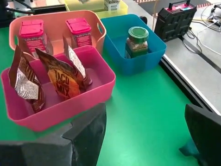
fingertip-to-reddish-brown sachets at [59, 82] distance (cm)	22
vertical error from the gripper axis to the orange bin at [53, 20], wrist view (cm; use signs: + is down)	-7
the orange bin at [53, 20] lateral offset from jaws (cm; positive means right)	-23
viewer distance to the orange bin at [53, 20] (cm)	41
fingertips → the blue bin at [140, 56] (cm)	25
